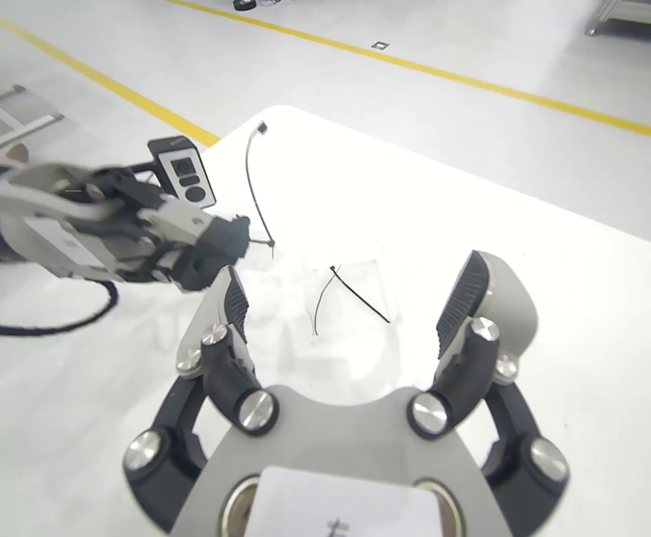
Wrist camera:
Input: I need to know which of point [367, 245] and point [288, 111] is farther from the camera.
Output: point [288, 111]
Input: I need to know which of point [148, 90] and point [143, 18] is farther from the camera.
Output: point [143, 18]
Input: I need to know which of point [555, 46] and point [87, 331] is farther from the camera.
Output: point [555, 46]
Input: What's the z-distance of point [578, 265] from the camera?
Output: 27.7 centimetres
Input: Between point [87, 331] and point [143, 18], how far is it?
Output: 419.5 centimetres
